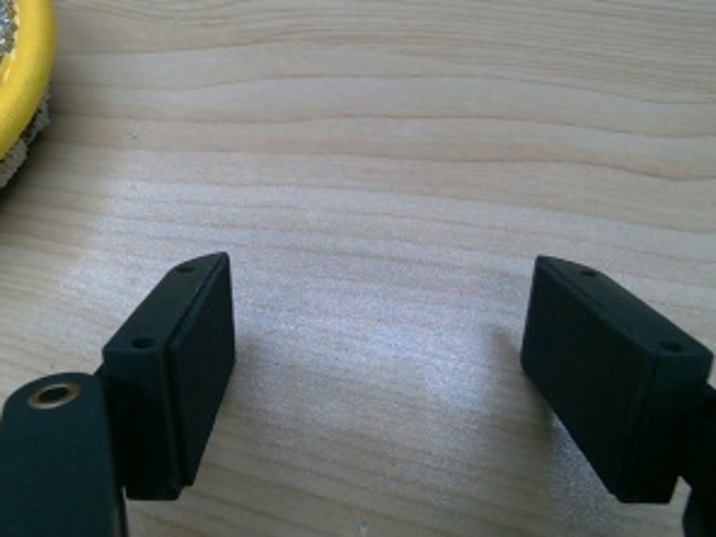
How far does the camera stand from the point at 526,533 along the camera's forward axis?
0.096m

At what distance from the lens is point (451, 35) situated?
160 mm

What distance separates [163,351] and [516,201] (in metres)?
0.096

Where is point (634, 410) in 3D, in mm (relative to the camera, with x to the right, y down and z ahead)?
(35, 18, 68)

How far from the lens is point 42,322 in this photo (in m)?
0.111

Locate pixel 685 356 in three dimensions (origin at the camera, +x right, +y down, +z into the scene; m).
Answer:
(0.039, 0.011, 0.064)

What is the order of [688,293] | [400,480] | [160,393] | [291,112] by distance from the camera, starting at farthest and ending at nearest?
[291,112], [688,293], [400,480], [160,393]

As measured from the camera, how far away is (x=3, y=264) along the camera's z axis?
118 mm

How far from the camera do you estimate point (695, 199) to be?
133mm

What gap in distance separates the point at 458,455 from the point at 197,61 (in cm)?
12.6

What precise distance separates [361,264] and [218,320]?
44 mm

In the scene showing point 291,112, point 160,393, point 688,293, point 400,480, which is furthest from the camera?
point 291,112

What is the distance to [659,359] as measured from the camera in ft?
0.213

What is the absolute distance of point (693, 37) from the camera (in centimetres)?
16.2

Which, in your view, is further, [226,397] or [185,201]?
[185,201]

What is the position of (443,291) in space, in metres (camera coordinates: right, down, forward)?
(0.019, 0.005, 0.119)

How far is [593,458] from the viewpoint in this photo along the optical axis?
76 mm

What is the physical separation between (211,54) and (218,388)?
108mm

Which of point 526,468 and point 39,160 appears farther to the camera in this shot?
point 39,160

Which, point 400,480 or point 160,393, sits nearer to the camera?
point 160,393

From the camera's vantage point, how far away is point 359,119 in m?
0.142

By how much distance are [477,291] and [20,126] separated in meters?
0.108

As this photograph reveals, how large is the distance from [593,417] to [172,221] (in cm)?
9.8
